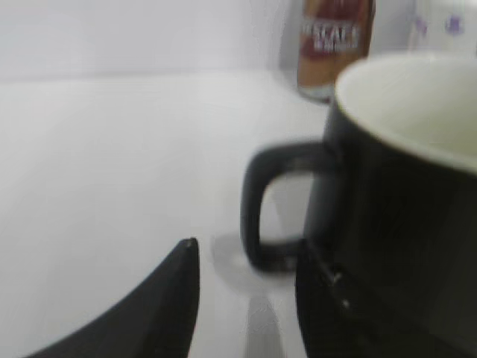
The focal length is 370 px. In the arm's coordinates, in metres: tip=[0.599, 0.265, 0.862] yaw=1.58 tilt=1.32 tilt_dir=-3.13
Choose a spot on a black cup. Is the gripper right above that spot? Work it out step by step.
Black cup: at (402, 194)
Spot straight below the gripper: (244, 339)
Offset right in the picture ≈ 0.041 m
Offset up in the picture ≈ 0.002 m
Picture right, in the arm's axes = (cos(yaw), sin(yaw)) = (cos(1.58), sin(1.58)) = (-0.009, 1.000)
Picture up, in the arm's axes = (-sin(yaw), cos(yaw)) = (-1.000, -0.009)
Move = offset right × picture right + offset up × picture up = 0.041 × (-0.009, 1.000) + 0.002 × (-1.000, -0.009) = (-0.002, 0.041) m
Goal = tip + move = (0.599, 0.265) + (-0.002, 0.041) = (0.597, 0.306) m
Distance to move = √((-0.002)² + 0.041²) = 0.041 m
Lined up (within 0.02 m)? 0.041 ≥ 0.02, so no
